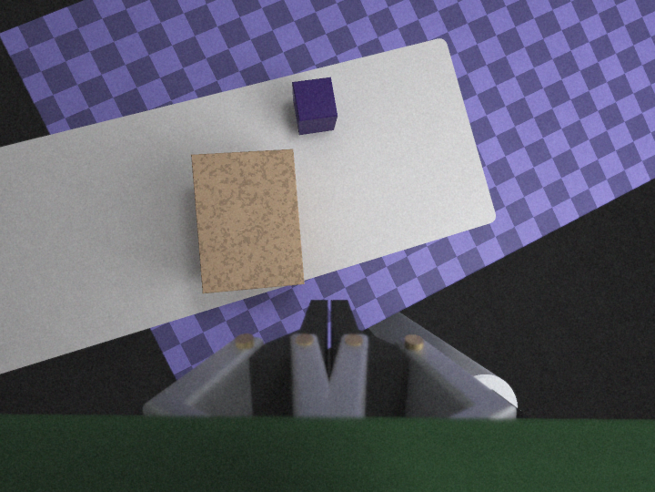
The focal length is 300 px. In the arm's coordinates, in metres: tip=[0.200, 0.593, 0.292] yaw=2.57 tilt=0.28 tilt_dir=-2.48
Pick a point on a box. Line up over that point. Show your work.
Box: at (247, 220)
Going straight down, the gripper lands at: (309, 269)
Error right in the picture ≈ -0.061 m
Error up in the picture ≈ 0.055 m
Picture right, in the arm's axes = (cos(yaw), sin(yaw)) = (cos(2.57), sin(2.57)) = (-0.841, 0.541)
Picture up, in the arm's axes = (-sin(yaw), cos(yaw)) = (-0.541, -0.841)
Move = error right · picture right + error up · picture up = -0.061 · (-0.841, 0.541) + 0.055 · (-0.541, -0.841) = (0.022, -0.079) m
Target = tip + move = (0.200, 0.593) + (0.022, -0.079) = (0.222, 0.514) m
Length of the move = √(0.022² + (-0.079)²) = 0.082 m
Already lined up (within 0.02 m)? 0.082 ≥ 0.02, so no
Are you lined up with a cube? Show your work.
Cube: at (314, 106)
Going straight down, the gripper lands at: (309, 269)
Error right in the picture ≈ 0.004 m
Error up in the picture ≈ 0.186 m
Picture right, in the arm's axes = (cos(yaw), sin(yaw)) = (cos(2.57), sin(2.57)) = (-0.841, 0.541)
Picture up, in the arm's axes = (-sin(yaw), cos(yaw)) = (-0.541, -0.841)
Move = error right · picture right + error up · picture up = 0.004 · (-0.841, 0.541) + 0.186 · (-0.541, -0.841) = (-0.104, -0.154) m
Target = tip + move = (0.200, 0.593) + (-0.104, -0.154) = (0.096, 0.439) m
Length of the move = √((-0.104)² + (-0.154)²) = 0.186 m
Lined up (within 0.02 m)? 0.186 ≥ 0.02, so no
